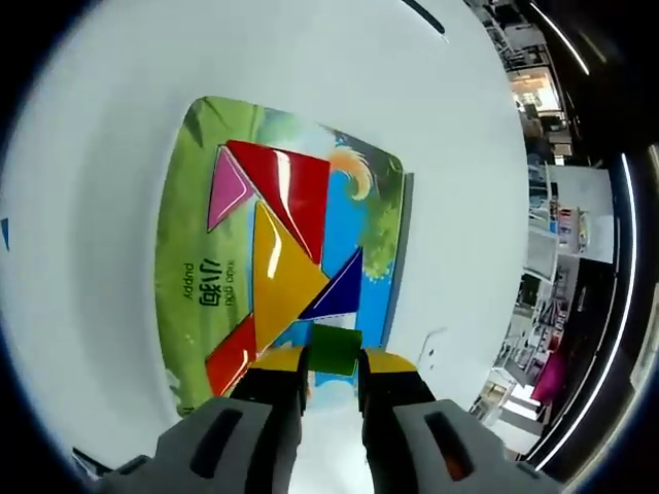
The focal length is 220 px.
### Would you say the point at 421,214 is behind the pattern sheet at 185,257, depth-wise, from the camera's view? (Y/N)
Y.

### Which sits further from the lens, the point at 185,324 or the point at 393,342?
point at 393,342

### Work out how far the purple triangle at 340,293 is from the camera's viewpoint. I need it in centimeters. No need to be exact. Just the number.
13

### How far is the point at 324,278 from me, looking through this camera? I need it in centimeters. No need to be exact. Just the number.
13

